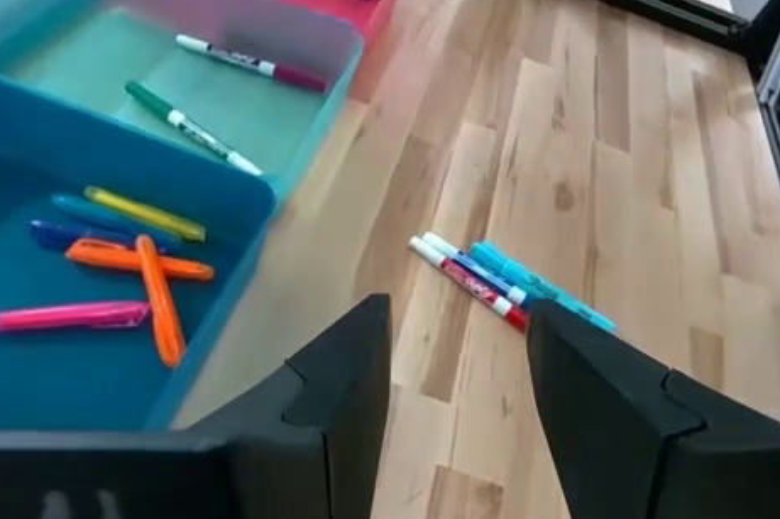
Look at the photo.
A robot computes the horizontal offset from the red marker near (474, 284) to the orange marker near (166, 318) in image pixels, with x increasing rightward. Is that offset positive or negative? Negative.
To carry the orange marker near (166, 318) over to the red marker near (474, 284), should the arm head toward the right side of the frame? Yes.
